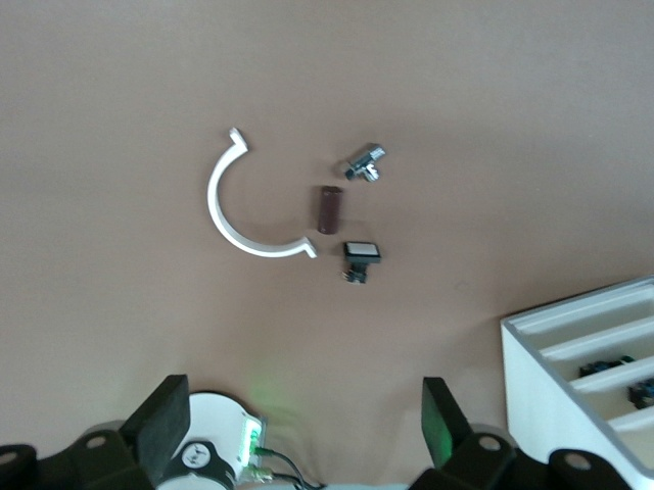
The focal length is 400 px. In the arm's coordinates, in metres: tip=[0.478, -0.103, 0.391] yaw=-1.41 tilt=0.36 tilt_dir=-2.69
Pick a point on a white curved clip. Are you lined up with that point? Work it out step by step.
White curved clip: at (237, 150)
Going straight down, the gripper lands at: (288, 171)
Offset right in the picture ~ -0.061 m
Offset up in the picture ~ 0.033 m
Picture right, in the arm's axes = (cos(yaw), sin(yaw)) = (cos(-1.41), sin(-1.41)) = (0.160, -0.987)
Picture up, in the arm's axes = (-sin(yaw), cos(yaw)) = (0.987, 0.160)
Move = offset right * picture right + offset up * picture up = -0.061 * (0.160, -0.987) + 0.033 * (0.987, 0.160) = (0.023, 0.065) m
Goal = tip + move = (0.478, -0.103) + (0.023, 0.065) = (0.501, -0.038) m
Length of the move = sqrt(0.023**2 + 0.065**2) = 0.069 m
Lined up (within 0.02 m)? 0.069 >= 0.02, so no
